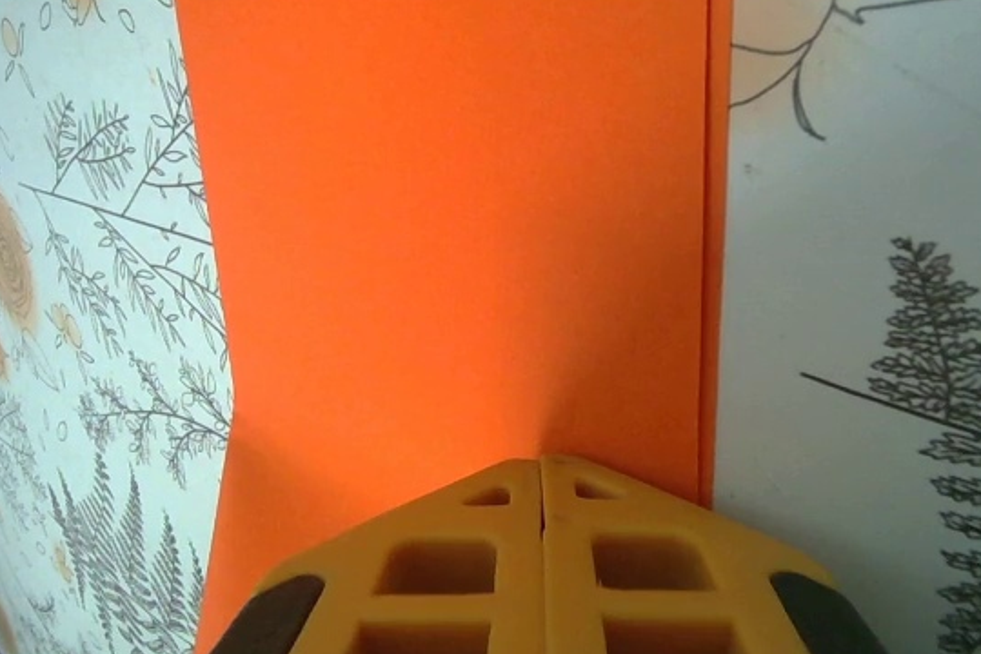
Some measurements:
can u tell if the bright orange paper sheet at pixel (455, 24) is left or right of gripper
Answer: left
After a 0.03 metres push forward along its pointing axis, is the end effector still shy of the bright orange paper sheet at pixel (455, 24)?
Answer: No.
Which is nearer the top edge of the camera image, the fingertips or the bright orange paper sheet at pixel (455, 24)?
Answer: The bright orange paper sheet at pixel (455, 24).
